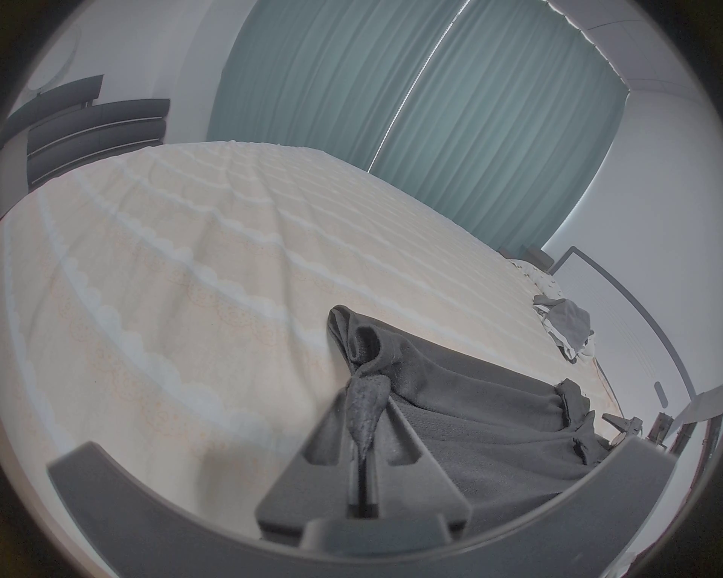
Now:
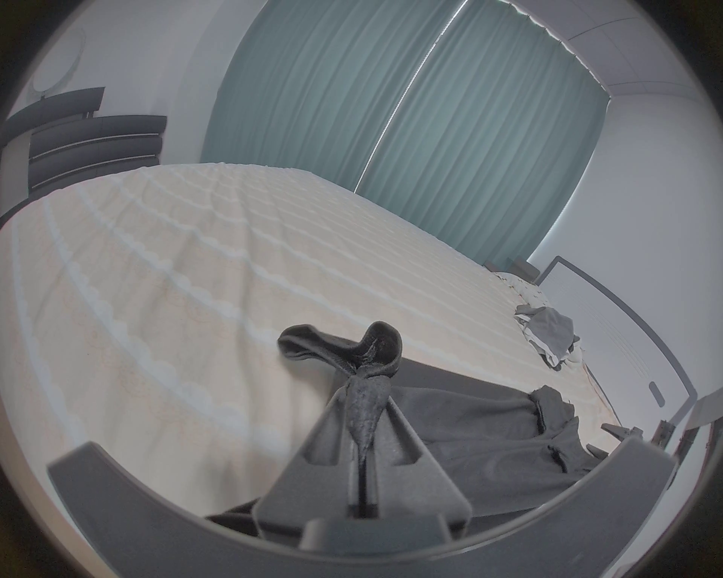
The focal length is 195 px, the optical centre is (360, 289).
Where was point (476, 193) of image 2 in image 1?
[493, 177]
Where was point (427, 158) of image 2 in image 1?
[444, 139]
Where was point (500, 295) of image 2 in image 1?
[518, 283]
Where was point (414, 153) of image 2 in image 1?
[430, 133]
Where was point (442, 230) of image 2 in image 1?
[458, 213]
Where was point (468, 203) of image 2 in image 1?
[484, 186]
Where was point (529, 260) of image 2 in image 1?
[543, 248]
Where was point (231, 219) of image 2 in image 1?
[253, 199]
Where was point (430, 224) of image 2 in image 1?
[446, 207]
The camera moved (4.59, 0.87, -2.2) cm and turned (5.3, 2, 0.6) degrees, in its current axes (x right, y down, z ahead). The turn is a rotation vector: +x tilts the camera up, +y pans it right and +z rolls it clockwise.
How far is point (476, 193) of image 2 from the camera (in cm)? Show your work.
Same point in image 1: (493, 177)
Lens distortion: too large to triangulate
Depth by eye ~ 135.8 cm
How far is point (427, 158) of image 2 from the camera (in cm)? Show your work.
Same point in image 1: (444, 139)
Lens distortion: too large to triangulate
Depth by eye ~ 128.8 cm
